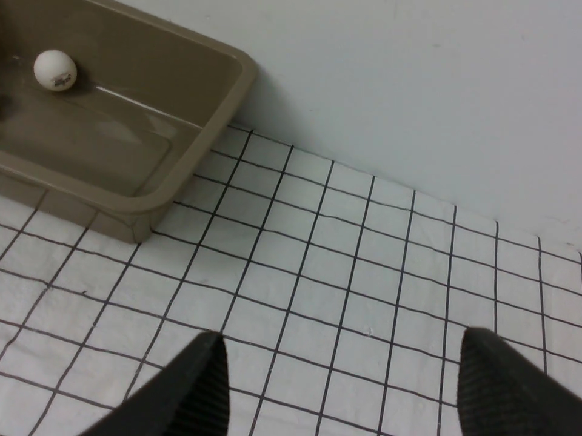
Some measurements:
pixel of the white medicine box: Not in the image
